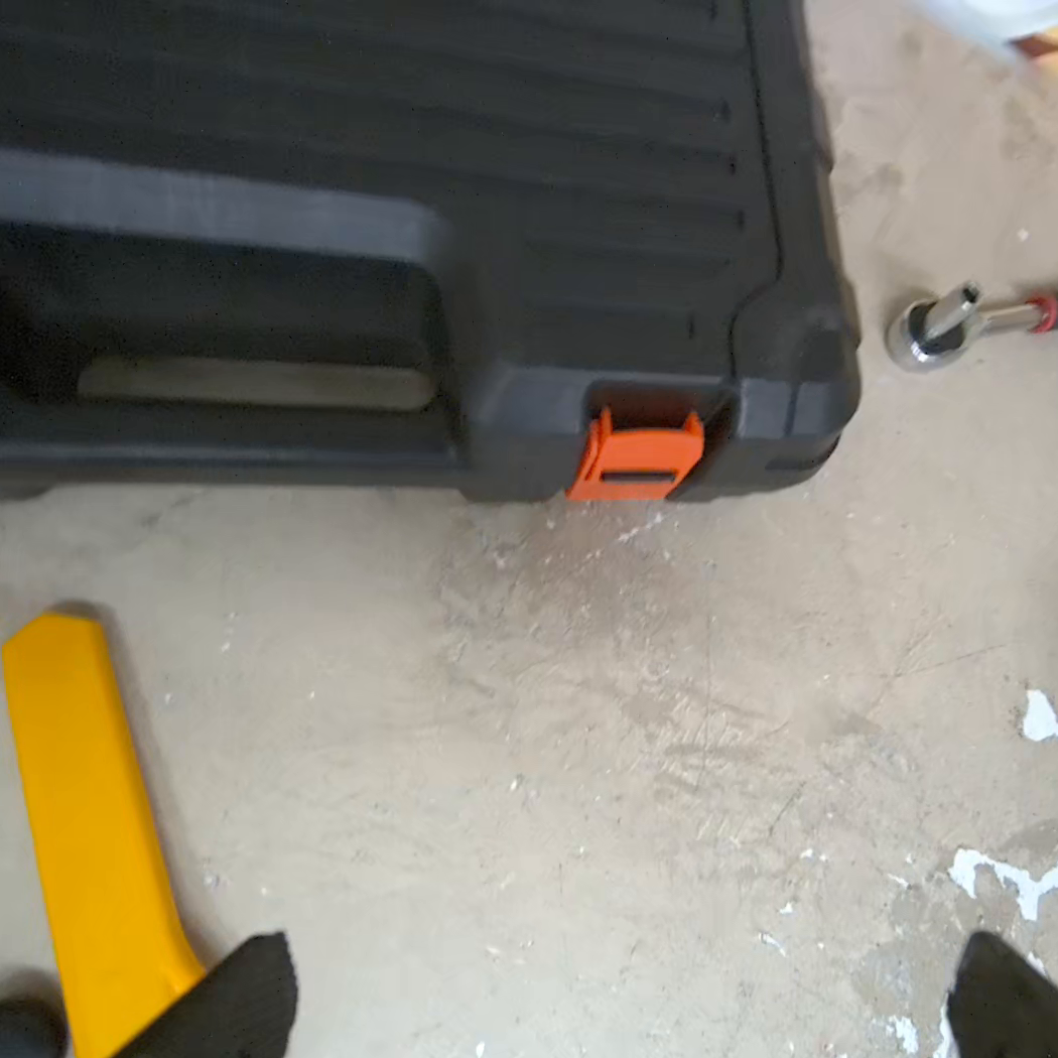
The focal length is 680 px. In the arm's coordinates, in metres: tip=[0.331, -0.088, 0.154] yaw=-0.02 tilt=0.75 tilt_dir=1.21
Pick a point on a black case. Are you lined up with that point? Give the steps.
Black case: at (512, 199)
Where the gripper would land if lowered vertically: (506, 854)
Error right in the image: about -0.014 m
Error up in the image: about 0.164 m
Image right, in the arm's axes = (cos(yaw), sin(yaw)) = (cos(-0.02), sin(-0.02)) = (1.000, -0.020)
Image up, in the arm's axes = (-sin(yaw), cos(yaw)) = (0.020, 1.000)
Move = error right * image right + error up * image up = -0.014 * (1.000, -0.020) + 0.164 * (0.020, 1.000) = (-0.011, 0.164) m
Target = tip + move = (0.331, -0.088) + (-0.011, 0.164) = (0.320, 0.076) m
Length of the move = sqrt((-0.011)^2 + 0.164^2) = 0.164 m
Lined up (within 0.02 m)? 0.164 >= 0.02, so no
